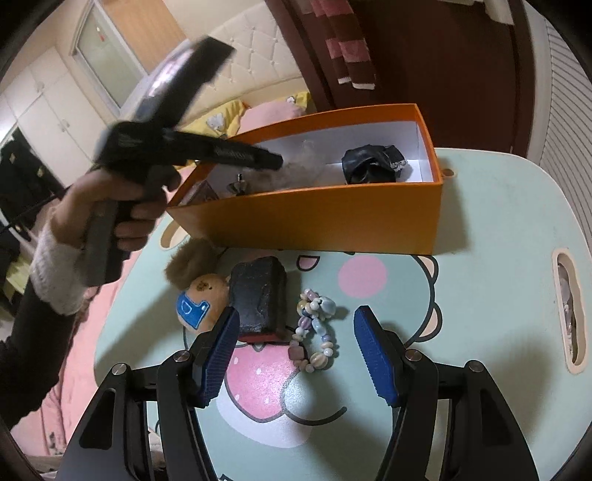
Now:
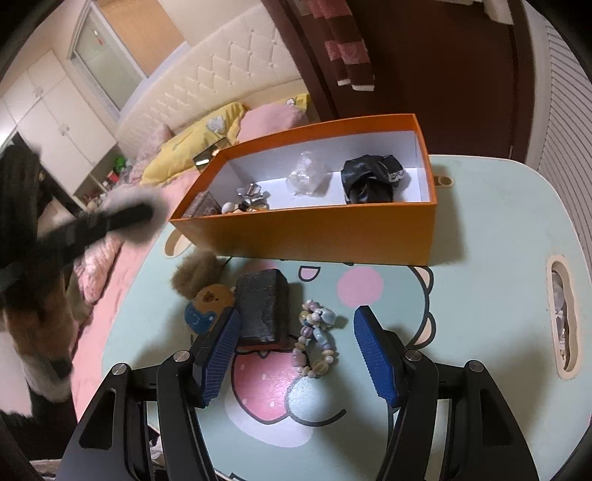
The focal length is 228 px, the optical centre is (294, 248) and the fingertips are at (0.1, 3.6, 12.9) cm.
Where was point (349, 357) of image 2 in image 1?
[349, 350]
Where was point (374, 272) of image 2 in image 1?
[377, 262]
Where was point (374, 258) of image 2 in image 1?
[377, 246]
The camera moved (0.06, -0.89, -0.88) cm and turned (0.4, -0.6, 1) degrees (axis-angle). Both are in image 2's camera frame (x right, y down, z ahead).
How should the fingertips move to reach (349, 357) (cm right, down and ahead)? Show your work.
In image 1: (349, 350)
Lens distortion: too large to triangulate
Depth by eye ≈ 14.5 cm
Right of the camera ≈ 3.8 cm
Down from the camera ≈ 7.8 cm
From the fingertips = (right, down, depth) − fingertips = (3.8, 7.8, 14.5) − (0.1, 3.6, 12.9) = (3.7, 4.2, 1.6) cm
Is that point where the fingertips would close? no
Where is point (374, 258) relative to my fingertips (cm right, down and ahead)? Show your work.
In image 1: (377, 246)
Lens distortion: small
With the camera's turn undone = (377, 246) rotated by (-0.4, 0.6, -1) degrees = (380, 246)
Disparity in y = 246 − 258 = -12 px
Pixels from centre = 246 − 248 = -2 px
Depth = (focal length × move down − pixels from centre × move ahead) / disparity = (228 × (-0.89) − (-2) × (-0.88)) / (-12) = (-202.92 − 1.76) / (-12) = -204.68 / (-12) = 17.1 cm
Right of the camera ≈ 6.3 cm
Down from the camera ≈ 0.8 cm
From the fingertips = (right, down, depth) − fingertips = (6.3, 0.8, 17.1) − (0.1, 3.6, 12.9) = (6.2, -2.8, 4.2) cm
Is that point where the fingertips would close? no
